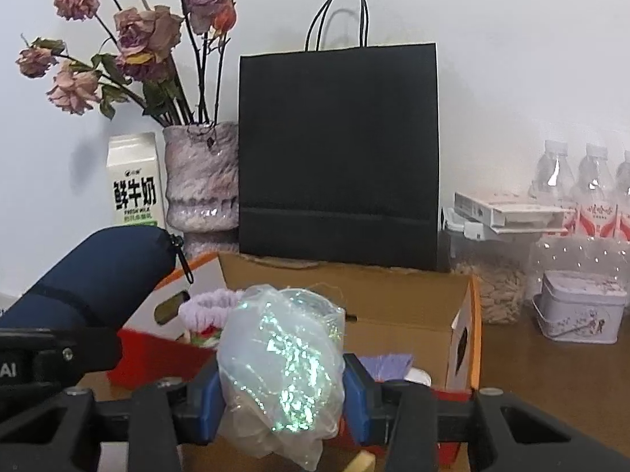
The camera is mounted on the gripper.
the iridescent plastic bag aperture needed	3.6 centimetres
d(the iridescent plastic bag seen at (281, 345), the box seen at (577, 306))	42.9 centimetres
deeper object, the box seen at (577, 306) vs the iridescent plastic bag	the box
